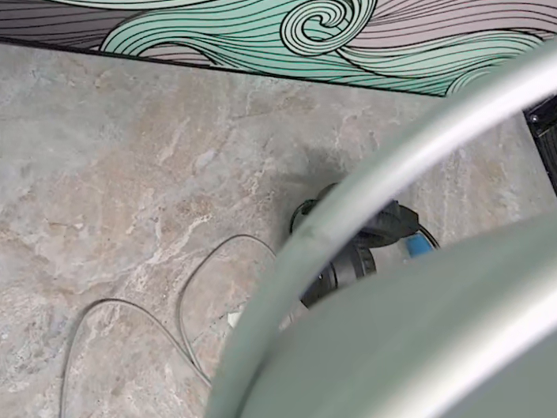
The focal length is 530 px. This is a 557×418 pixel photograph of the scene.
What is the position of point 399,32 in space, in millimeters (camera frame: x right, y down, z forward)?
(163, -231, 744)

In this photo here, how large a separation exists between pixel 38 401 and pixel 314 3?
52.0cm

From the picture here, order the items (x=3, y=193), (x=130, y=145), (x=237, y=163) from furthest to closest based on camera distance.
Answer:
1. (x=237, y=163)
2. (x=130, y=145)
3. (x=3, y=193)

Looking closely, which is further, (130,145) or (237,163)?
(237,163)

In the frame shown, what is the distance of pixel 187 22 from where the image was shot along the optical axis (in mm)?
650

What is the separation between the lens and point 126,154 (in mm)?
601

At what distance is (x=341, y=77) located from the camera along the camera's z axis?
2.636 feet

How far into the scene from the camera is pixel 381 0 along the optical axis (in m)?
0.69

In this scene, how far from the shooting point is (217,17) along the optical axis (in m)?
0.65

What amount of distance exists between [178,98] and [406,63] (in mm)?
357

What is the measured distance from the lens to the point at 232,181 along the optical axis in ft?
2.13

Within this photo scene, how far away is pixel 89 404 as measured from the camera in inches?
19.46

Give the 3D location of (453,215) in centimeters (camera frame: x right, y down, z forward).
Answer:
(23.9, 0.5, 78.4)

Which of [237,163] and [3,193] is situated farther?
[237,163]

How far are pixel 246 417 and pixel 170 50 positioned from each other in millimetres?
658

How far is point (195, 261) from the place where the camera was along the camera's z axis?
0.59m

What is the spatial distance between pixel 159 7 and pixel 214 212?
24.3 cm

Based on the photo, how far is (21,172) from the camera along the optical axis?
0.54 m

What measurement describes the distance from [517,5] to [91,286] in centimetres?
64.3

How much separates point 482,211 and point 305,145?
0.28 meters

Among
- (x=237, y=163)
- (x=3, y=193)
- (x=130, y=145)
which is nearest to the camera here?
(x=3, y=193)

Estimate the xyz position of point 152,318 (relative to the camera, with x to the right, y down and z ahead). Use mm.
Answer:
(-132, 104, 547)
